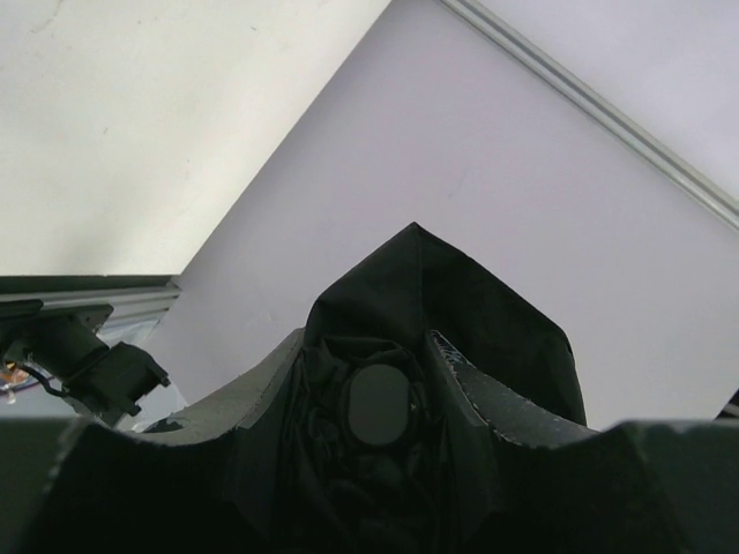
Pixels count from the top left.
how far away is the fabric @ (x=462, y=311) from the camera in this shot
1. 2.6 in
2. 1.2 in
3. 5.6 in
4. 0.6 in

3

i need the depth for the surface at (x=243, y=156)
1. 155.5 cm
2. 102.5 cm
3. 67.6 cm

3

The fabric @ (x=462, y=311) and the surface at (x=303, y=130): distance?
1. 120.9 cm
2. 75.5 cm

2

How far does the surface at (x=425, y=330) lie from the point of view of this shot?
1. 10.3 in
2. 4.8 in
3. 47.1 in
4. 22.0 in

2

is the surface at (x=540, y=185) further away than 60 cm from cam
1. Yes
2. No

1

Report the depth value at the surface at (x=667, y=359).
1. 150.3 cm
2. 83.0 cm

2

